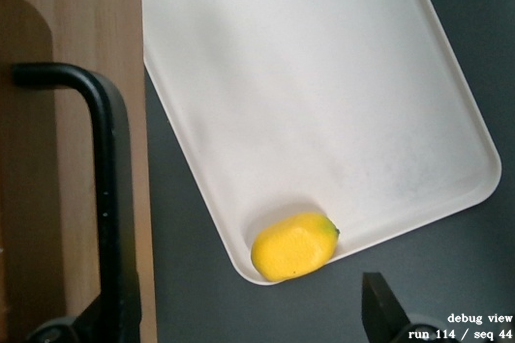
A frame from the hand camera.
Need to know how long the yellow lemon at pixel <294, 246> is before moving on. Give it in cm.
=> 8.1 centimeters
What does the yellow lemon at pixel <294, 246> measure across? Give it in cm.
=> 5.2 centimeters
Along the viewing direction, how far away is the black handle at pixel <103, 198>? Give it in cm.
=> 10.8 centimeters
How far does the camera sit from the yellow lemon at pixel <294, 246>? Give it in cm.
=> 32.6 centimeters
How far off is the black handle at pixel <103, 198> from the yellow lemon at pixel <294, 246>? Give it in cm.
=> 23.9 centimeters
